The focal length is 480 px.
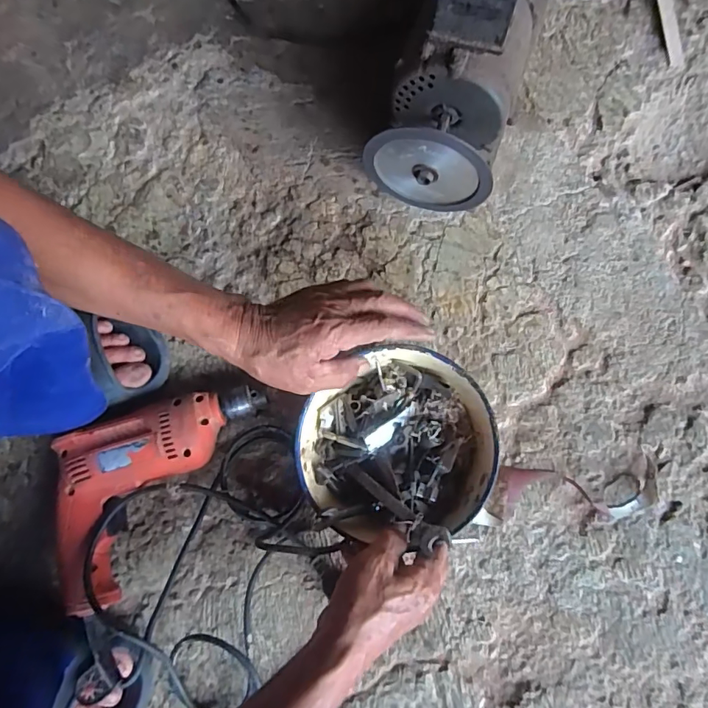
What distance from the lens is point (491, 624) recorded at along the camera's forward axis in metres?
0.486

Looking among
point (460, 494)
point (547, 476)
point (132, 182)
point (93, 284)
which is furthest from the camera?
point (132, 182)

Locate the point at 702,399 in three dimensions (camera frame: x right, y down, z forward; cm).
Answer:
(38.8, 5.0, 53.5)

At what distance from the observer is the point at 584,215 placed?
58.2 cm

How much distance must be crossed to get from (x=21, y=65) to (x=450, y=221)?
57.8cm

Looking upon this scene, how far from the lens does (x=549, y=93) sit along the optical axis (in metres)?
0.603

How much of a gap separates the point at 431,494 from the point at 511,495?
0.117m

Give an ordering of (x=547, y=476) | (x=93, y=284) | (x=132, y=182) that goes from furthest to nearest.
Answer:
(x=132, y=182) > (x=547, y=476) > (x=93, y=284)

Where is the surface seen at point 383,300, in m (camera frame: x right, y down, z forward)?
(0.024, -0.044, 0.396)

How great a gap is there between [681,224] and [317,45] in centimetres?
50.8

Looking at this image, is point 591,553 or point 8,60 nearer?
point 591,553

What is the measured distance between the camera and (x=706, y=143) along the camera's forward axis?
0.621 m

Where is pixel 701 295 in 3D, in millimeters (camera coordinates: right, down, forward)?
(409, -69, 565)

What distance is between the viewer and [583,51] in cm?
61.9

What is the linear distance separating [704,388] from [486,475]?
0.297 m

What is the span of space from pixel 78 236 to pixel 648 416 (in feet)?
1.907

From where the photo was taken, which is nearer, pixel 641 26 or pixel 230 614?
pixel 230 614

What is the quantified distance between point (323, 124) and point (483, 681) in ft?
2.108

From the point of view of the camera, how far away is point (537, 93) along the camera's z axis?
60.3 centimetres

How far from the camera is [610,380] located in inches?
21.52

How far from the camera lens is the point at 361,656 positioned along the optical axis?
0.348 metres

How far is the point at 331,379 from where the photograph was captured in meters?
0.402

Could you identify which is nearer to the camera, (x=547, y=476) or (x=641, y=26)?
(x=547, y=476)
